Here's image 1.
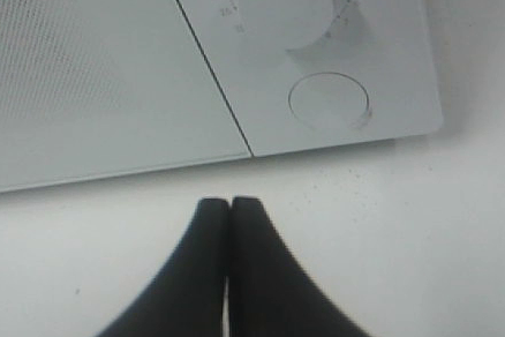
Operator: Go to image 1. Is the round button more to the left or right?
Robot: right
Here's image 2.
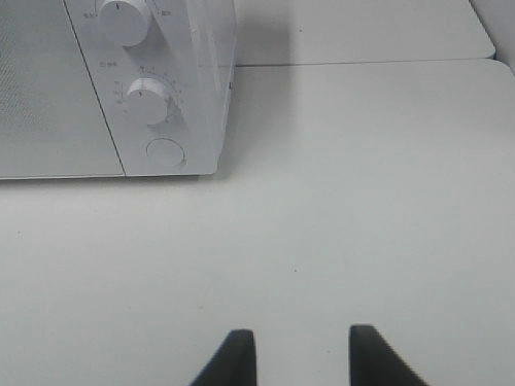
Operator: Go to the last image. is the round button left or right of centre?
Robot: left
